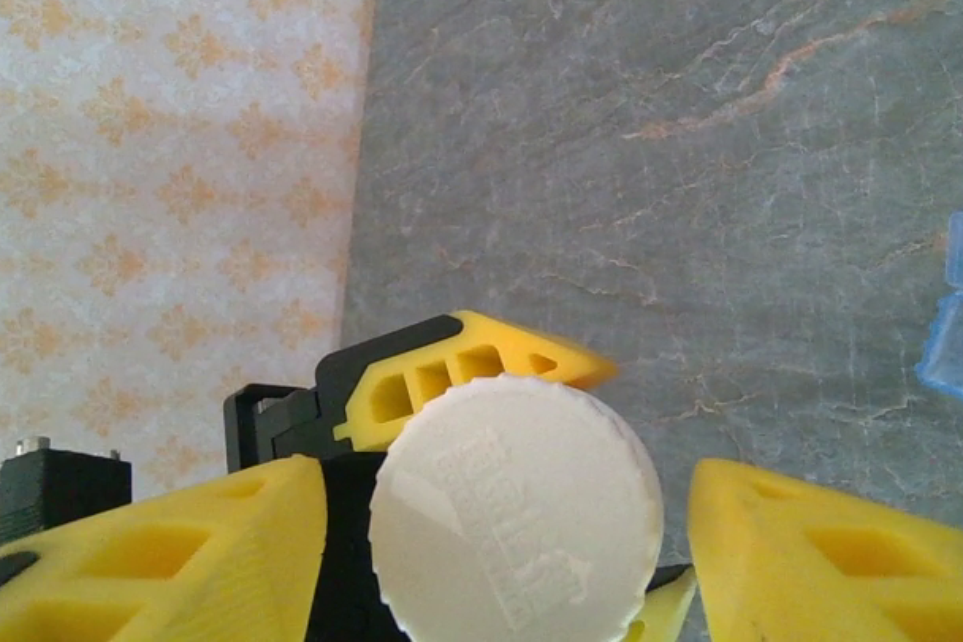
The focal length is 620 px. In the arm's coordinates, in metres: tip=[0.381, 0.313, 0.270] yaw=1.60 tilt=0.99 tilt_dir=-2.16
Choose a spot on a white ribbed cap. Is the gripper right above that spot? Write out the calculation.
White ribbed cap: at (515, 530)
Spot straight below the gripper: (526, 484)
Offset right in the image ≈ 0.000 m
Offset up in the image ≈ -0.007 m
Image right, in the arm's axes = (cos(yaw), sin(yaw)) = (cos(1.60), sin(1.60)) = (-0.029, 1.000)
Image up, in the arm's axes = (-sin(yaw), cos(yaw)) = (-1.000, -0.029)
Move = offset right × image right + offset up × image up = 0.000 × (-0.029, 1.000) + (-0.007) × (-1.000, -0.029) = (0.007, 0.000) m
Target = tip + move = (0.381, 0.313) + (0.007, 0.000) = (0.388, 0.313) m
Distance to move = √(0.007² + 0.000²) = 0.007 m
Lined up (within 0.02 m)? 0.007 < 0.02, so yes
